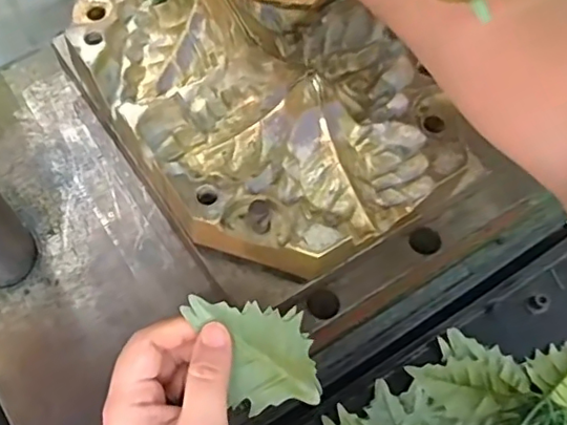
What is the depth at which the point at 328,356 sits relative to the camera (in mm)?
447

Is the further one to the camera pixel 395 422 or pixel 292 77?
pixel 395 422

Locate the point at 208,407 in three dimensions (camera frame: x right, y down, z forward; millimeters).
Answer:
(-36, 93, 275)

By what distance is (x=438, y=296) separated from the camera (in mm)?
482

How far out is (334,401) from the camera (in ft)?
1.593

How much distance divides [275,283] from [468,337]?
224 mm

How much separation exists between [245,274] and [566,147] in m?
0.183

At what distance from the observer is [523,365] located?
1.683 ft

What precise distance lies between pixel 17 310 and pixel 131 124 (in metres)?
0.149

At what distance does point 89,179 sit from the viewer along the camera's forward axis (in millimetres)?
437

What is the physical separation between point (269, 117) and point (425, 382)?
26.1 cm

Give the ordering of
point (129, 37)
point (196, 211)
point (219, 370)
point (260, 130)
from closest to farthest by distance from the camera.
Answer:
point (219, 370)
point (196, 211)
point (260, 130)
point (129, 37)

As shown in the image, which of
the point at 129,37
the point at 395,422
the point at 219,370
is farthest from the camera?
the point at 395,422

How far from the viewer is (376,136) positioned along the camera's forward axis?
1.294 ft

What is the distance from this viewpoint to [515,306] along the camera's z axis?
0.546 meters

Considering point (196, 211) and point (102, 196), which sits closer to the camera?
point (196, 211)

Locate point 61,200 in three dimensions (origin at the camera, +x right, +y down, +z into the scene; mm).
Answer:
(-164, -9, 426)

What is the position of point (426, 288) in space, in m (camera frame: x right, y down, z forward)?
(0.106, 0.059, 0.470)

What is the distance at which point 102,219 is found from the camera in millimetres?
421

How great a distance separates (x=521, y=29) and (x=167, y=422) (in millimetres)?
247

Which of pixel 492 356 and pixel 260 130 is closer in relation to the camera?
pixel 260 130

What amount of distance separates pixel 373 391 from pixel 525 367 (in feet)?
0.412

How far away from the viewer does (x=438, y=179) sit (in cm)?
37.1
